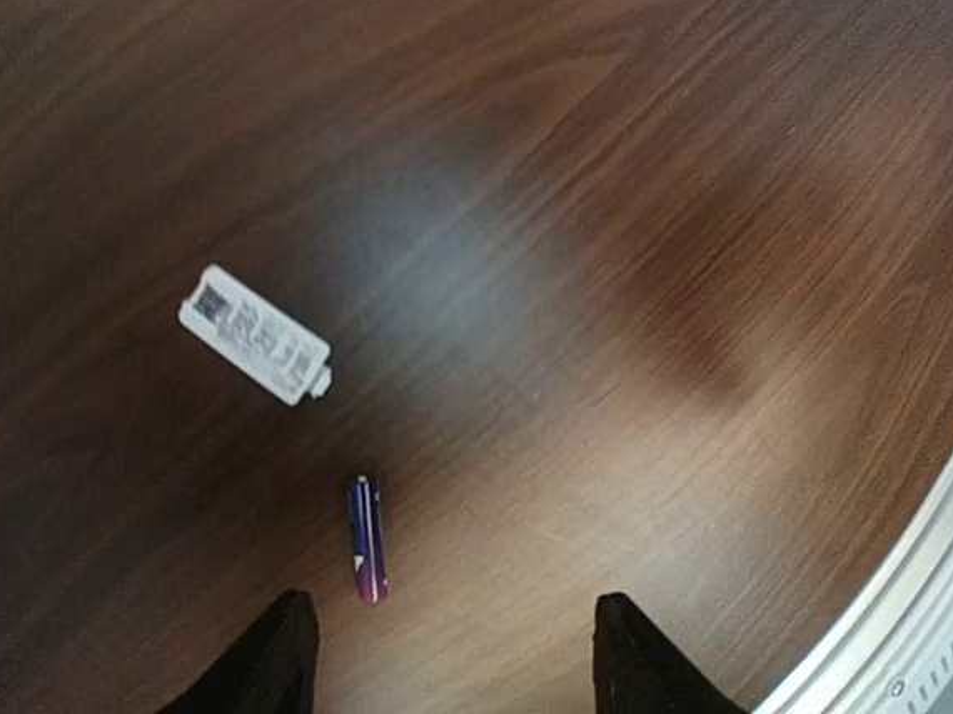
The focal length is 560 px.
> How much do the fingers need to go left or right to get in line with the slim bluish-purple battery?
3.0 cm to the left
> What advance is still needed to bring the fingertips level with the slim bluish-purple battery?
7.7 cm
